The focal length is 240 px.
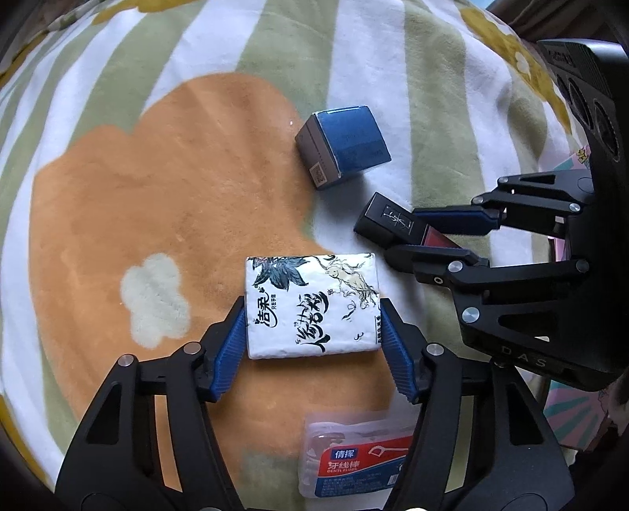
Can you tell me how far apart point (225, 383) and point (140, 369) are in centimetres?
3.4

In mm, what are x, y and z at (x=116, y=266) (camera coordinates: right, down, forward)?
(-114, 15, 104)

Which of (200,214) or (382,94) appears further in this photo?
(382,94)

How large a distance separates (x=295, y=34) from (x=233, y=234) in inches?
6.80

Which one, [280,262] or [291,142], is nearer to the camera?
[280,262]

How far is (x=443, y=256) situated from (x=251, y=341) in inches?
3.87

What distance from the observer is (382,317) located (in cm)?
10.2

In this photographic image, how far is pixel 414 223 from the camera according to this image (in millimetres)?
126

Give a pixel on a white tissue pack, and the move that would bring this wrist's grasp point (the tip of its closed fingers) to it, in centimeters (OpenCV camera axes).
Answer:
(313, 305), offset (0.0, -0.7, -2.6)

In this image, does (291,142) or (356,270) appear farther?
(291,142)

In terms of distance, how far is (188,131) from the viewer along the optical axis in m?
0.124

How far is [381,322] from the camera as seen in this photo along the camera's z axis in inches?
4.07

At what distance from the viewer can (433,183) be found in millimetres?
145

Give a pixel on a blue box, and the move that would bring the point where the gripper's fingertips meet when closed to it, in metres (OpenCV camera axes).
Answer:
(342,146), offset (0.014, -0.081, -0.019)

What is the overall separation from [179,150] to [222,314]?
3.89 inches

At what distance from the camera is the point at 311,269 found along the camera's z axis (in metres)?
0.108

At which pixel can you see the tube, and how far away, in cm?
[387, 222], 12.3 cm

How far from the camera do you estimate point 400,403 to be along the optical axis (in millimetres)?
116

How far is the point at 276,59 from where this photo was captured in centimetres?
13.9

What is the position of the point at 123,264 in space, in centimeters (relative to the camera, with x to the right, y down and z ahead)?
(-10.9, 1.4, 10.6)
